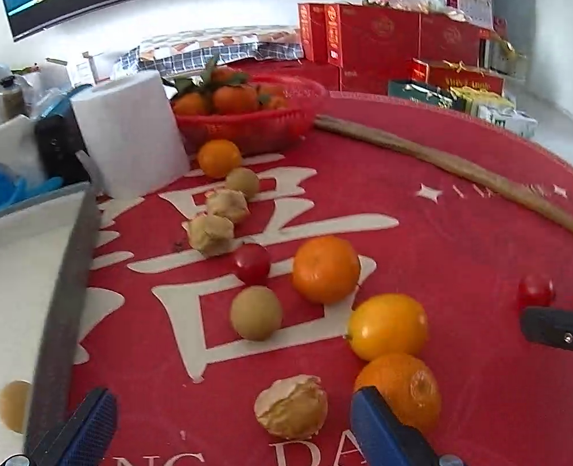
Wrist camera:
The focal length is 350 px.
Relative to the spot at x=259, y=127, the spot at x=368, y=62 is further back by 1072 millimeters.
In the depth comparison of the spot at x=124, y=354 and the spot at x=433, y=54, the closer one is the spot at x=124, y=354.
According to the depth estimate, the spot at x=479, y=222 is 252 millimeters from the camera.
